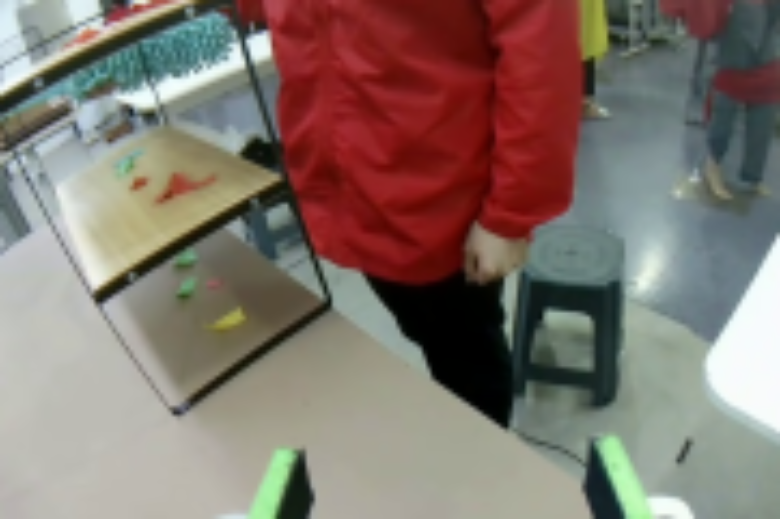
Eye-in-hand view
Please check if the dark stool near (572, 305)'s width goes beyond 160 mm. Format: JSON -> {"estimate": true}
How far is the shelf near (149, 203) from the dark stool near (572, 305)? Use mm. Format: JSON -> {"estimate_mm": 1038}
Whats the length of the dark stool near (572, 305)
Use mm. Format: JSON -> {"estimate_mm": 437}
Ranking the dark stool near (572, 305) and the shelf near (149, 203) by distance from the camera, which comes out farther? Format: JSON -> {"estimate": "dark stool"}
